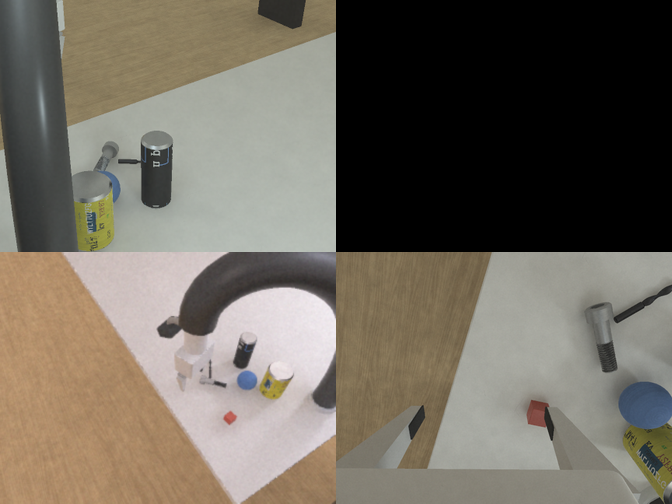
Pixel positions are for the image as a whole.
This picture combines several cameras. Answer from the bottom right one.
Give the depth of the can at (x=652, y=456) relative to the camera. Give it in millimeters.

Roughly 294 millimeters

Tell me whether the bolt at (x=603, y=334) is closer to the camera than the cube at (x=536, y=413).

Yes

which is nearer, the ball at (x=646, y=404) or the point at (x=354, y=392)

The ball at (x=646, y=404)

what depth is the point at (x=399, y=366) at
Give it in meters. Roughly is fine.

Roughly 1.31 meters

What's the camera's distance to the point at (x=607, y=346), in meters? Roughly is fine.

Roughly 0.28 meters

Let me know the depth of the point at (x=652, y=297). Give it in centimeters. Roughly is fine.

Roughly 28 centimeters

